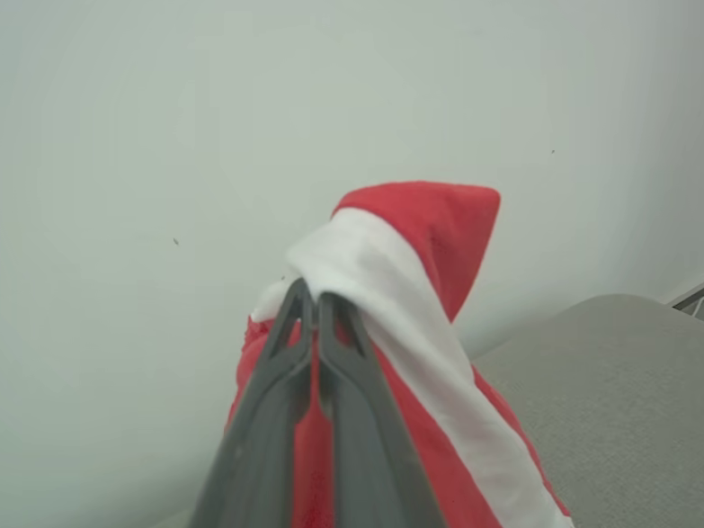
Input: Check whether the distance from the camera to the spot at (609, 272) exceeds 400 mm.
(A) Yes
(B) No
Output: A
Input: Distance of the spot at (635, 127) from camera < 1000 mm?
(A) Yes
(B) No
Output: A
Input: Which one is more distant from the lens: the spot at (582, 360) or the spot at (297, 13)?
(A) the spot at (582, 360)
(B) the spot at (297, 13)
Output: A
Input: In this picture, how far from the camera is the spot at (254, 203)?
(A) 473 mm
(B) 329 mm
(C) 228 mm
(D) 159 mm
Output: A
